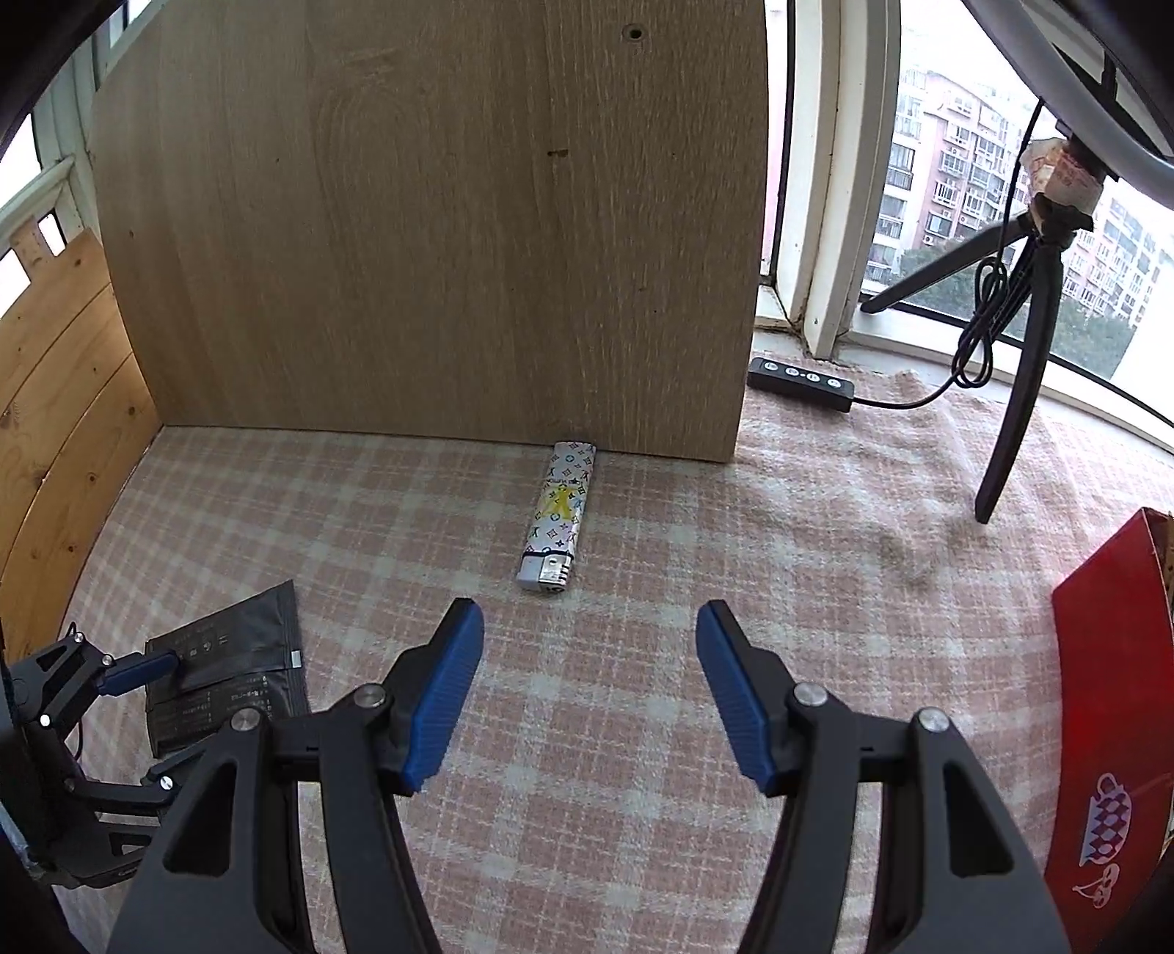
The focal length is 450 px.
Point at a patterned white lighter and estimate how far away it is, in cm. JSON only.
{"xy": [555, 525], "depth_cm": 20.4}
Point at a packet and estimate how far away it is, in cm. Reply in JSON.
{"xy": [219, 660], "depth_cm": 16.5}
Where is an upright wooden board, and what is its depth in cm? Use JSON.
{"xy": [439, 219], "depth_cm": 16.9}
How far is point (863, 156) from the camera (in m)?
0.161
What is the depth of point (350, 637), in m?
0.187
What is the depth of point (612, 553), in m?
0.205
